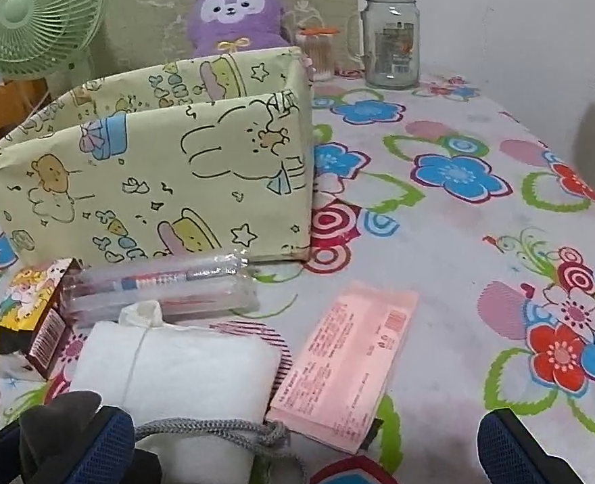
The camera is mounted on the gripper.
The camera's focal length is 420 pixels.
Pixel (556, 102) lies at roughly 64.8 cm from the camera.
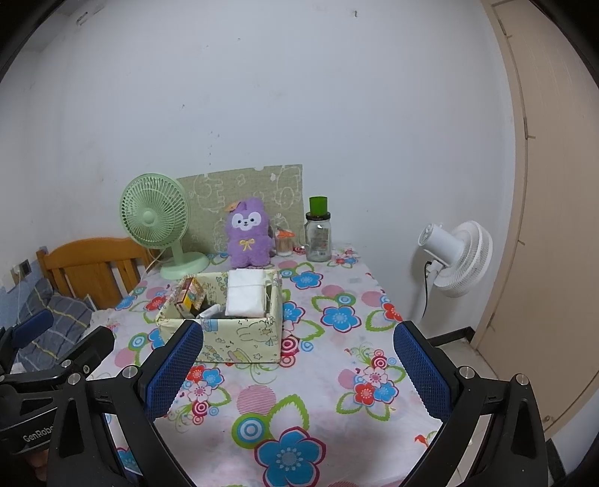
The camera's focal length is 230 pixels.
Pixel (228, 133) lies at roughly 64.2 cm from the camera.
